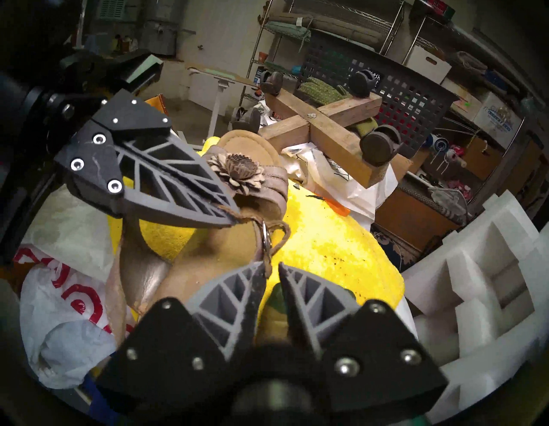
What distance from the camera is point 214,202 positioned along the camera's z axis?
0.12 meters

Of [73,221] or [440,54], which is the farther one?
[440,54]

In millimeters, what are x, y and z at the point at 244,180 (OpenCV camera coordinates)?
(-25, -25, 188)

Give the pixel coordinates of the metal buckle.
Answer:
(266, 236)

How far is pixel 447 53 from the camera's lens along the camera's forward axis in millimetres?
1298

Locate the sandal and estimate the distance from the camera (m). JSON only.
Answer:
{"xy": [184, 261], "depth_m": 0.142}

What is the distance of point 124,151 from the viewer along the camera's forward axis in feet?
0.33

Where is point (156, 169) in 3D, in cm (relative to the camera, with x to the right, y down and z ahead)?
(-6.3, -2.0, 10.9)

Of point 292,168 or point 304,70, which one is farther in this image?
point 304,70

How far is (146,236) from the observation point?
0.18 metres

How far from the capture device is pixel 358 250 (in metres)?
0.26

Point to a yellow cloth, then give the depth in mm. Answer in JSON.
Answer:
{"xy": [326, 247], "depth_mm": 243}

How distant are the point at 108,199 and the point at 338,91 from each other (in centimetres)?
53.2

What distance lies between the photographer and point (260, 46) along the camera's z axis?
227.0 centimetres

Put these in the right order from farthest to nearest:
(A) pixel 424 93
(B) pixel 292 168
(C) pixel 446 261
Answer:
(C) pixel 446 261, (A) pixel 424 93, (B) pixel 292 168

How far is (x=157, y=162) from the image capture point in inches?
4.34

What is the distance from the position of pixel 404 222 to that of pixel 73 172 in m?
1.94

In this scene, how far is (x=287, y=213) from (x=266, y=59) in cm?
262.5

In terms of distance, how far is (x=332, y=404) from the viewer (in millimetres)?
36

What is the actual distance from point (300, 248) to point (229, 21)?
11.150ft
